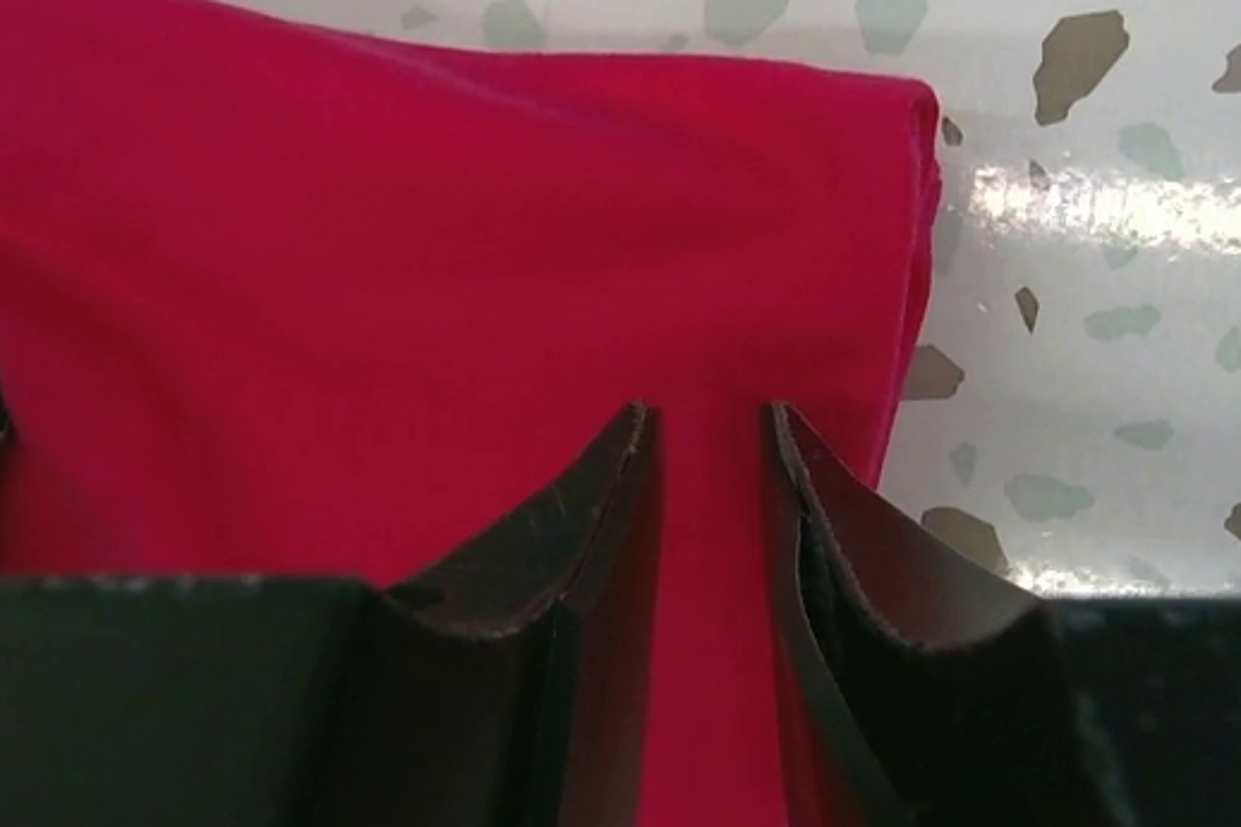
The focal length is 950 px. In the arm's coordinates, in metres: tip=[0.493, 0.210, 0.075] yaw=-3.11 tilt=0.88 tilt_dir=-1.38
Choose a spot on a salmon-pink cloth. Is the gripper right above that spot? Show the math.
Salmon-pink cloth: pixel (274, 269)
Where the gripper would land: (739, 399)
Error right in the image ≈ -0.095 m
Error up in the image ≈ 0.024 m
Image right, in the arm's axes = (cos(yaw), sin(yaw)) = (cos(-3.11), sin(-3.11)) = (-1.000, -0.032)
Image up, in the arm's axes = (-sin(yaw), cos(yaw)) = (0.032, -1.000)
Move = error right × image right + error up × image up = -0.095 × (-1.000, -0.032) + 0.024 × (0.032, -1.000) = (0.096, -0.021) m
New position = tip + move = (0.493, 0.210) + (0.096, -0.021) = (0.589, 0.189) m
Distance to move = √(0.096² + (-0.021)²) = 0.098 m
Lined up (within 0.02 m)? 0.098 ≥ 0.02, so no
